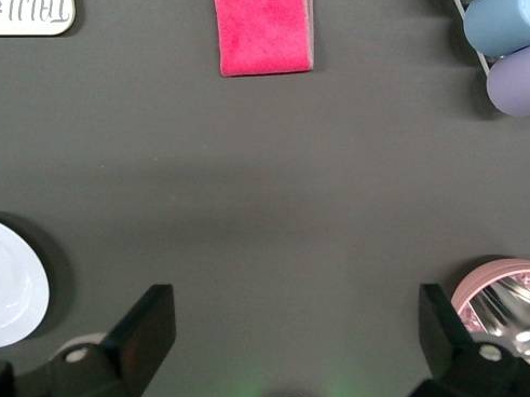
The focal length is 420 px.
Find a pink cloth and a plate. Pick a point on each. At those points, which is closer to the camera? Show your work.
Pink cloth: pixel (263, 12), depth ≈ 52.7 cm
Plate: pixel (7, 276), depth ≈ 63.1 cm
Compare the depths: 52.7 < 63.1
Closer to the camera: pink cloth
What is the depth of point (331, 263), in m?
0.628
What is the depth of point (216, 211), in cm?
61.1
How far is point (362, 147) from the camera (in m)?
0.586
